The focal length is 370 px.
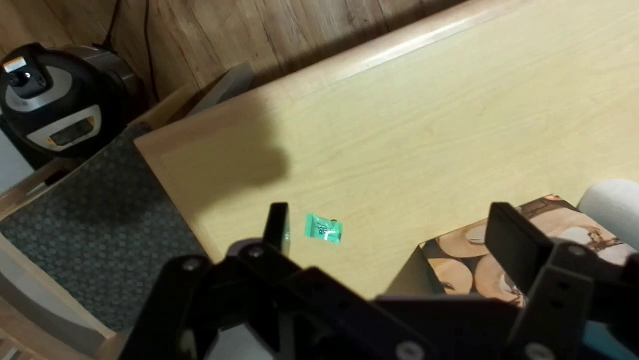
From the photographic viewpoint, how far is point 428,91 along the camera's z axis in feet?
1.459

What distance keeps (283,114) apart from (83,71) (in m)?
0.707

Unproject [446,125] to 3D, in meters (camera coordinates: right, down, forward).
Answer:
(0.158, -0.070, 0.465)

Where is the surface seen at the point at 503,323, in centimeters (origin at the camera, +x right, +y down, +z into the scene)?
(4.4, 3.4, 8.8)

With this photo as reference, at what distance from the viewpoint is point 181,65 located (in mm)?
1127

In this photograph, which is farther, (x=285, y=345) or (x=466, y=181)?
(x=466, y=181)

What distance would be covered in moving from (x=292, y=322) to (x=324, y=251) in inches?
17.17

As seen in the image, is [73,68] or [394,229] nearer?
[394,229]

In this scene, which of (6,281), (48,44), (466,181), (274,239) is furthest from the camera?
(48,44)

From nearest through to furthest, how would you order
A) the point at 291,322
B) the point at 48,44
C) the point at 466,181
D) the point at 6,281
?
the point at 291,322, the point at 466,181, the point at 6,281, the point at 48,44

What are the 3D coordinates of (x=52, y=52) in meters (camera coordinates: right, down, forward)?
(-0.637, -0.305, 0.869)

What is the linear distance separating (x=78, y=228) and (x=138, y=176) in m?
0.187

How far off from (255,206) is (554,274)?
417mm

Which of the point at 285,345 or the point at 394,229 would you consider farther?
the point at 394,229

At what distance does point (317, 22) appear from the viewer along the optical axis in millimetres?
1117

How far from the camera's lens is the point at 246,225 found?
19.57 inches

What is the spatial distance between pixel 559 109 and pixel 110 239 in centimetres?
86.4

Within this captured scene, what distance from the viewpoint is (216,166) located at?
458 mm

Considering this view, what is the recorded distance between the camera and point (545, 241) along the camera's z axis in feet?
0.416

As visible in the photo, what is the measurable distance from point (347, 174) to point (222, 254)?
207 mm

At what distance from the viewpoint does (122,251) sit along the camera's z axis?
81.7 cm

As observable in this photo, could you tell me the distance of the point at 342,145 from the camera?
461 mm

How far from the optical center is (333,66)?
1.402ft
